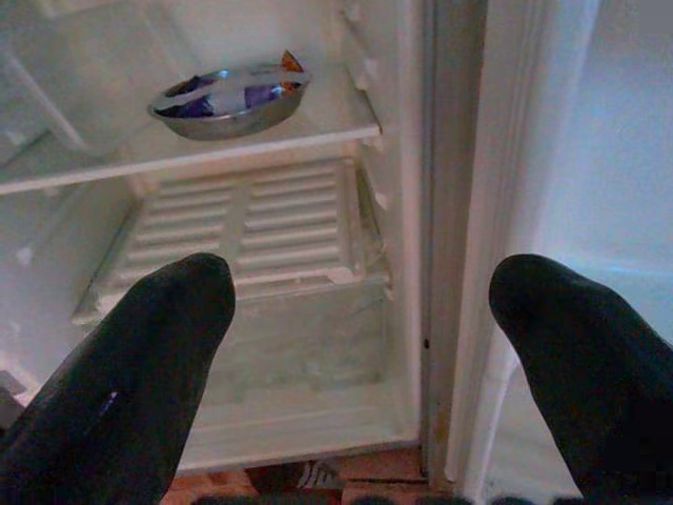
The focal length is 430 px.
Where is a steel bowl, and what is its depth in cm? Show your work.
Position in the image: (258, 118)
Endpoints: (166, 125), (298, 105)
Size in pixels = sqrt((298 - 166)^2 + (125 - 105)^2) = 134 px
Physical size ≈ 12.1 cm
Depth = focal length * physical size / size in pixels = 430 * 12.1 / 134 = 38.8 cm
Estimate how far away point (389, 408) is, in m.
0.594
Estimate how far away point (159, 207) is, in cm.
60.2
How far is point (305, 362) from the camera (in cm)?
60.2
